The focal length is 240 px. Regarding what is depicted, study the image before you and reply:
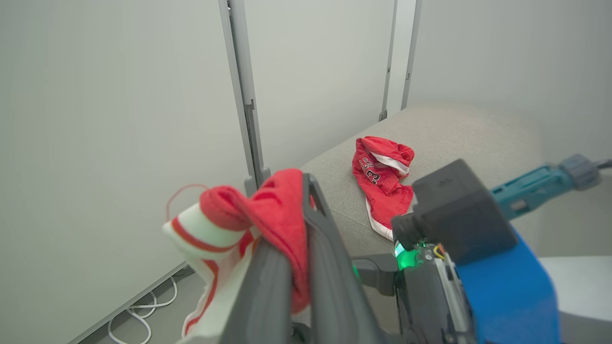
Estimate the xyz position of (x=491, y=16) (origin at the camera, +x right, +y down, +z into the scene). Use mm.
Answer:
(810, -650, 972)

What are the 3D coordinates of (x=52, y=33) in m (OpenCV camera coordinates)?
(-0.442, -0.230, 0.374)

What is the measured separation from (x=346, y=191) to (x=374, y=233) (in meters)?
0.118

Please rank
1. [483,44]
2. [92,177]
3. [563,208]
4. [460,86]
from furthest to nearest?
[460,86] → [483,44] → [563,208] → [92,177]

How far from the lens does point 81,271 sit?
0.502 m

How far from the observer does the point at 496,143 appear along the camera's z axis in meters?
0.695

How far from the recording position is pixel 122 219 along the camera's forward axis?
546mm

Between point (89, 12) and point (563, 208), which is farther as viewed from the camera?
point (563, 208)

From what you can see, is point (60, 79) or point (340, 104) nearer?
point (60, 79)

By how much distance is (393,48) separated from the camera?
134.2cm

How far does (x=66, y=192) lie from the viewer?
0.449 meters

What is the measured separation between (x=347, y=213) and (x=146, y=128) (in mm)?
499

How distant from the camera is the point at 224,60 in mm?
640

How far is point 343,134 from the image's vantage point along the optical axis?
1.277 m

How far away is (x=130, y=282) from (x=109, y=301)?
6.0 centimetres

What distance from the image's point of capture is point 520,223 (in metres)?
0.413

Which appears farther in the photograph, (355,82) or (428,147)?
(355,82)

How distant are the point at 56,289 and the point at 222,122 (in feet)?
1.787

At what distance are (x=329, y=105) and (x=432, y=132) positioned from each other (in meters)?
0.472

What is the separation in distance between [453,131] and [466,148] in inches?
5.71

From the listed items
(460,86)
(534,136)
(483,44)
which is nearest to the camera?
(534,136)

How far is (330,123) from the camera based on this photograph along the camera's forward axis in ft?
3.722

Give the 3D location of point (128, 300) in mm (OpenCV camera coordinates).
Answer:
(-480, 368, 605)
